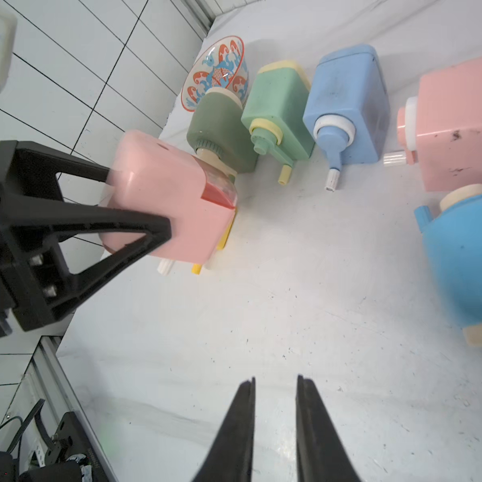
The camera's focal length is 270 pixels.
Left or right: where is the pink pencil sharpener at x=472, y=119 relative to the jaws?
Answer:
right
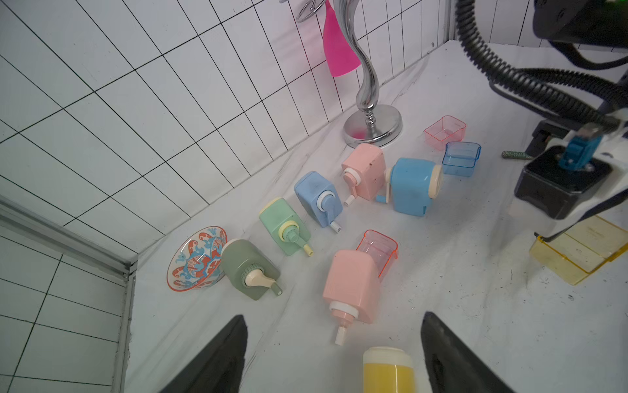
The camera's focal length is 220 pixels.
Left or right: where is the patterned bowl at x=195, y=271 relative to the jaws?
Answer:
left
